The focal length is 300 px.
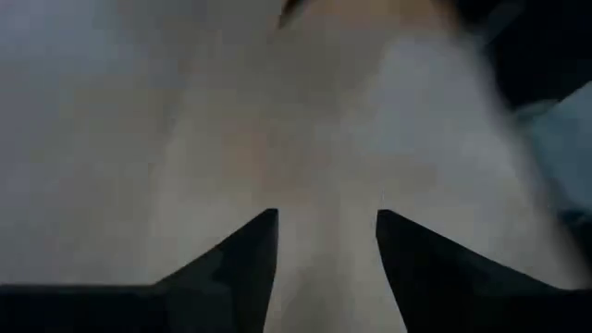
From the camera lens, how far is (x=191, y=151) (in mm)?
132

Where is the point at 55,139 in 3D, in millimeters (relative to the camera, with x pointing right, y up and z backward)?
(-95, 12, -116)

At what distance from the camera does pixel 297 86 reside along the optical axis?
175mm

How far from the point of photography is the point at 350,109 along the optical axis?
0.592 ft

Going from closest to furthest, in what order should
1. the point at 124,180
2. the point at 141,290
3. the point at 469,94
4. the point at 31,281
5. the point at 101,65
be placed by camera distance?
the point at 141,290, the point at 31,281, the point at 124,180, the point at 101,65, the point at 469,94

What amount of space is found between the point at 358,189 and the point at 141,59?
12.7 centimetres

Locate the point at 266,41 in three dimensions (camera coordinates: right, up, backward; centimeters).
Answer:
(-2.0, 8.0, -18.7)

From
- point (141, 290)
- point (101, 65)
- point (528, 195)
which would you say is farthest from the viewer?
point (528, 195)

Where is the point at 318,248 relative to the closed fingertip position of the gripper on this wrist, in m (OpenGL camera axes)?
(-0.001, -0.015, -0.020)

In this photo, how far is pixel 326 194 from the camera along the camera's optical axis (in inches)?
5.67

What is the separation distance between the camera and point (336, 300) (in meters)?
0.120

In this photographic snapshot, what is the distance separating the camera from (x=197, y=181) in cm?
12.6

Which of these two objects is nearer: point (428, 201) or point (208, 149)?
point (208, 149)

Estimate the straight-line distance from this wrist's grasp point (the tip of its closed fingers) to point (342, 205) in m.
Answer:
0.037

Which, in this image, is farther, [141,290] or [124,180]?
[124,180]

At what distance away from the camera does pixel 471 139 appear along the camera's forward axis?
0.678 ft

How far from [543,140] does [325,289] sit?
0.229 meters

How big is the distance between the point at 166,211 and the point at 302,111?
88 mm

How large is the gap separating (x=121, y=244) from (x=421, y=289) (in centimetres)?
9.8

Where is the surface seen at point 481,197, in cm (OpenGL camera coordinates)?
(11.1, -1.7, -18.0)

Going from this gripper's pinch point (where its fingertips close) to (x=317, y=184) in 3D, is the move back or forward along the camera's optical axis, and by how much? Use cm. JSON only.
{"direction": "forward", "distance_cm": 3.6}

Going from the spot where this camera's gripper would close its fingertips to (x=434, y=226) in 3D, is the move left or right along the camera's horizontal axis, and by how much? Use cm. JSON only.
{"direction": "right", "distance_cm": 6.1}

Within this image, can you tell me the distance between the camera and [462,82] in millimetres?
242

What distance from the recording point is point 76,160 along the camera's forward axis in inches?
4.50

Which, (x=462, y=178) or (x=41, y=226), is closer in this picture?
(x=41, y=226)

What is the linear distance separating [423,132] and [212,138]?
13.2 centimetres

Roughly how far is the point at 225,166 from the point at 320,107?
2.70 inches
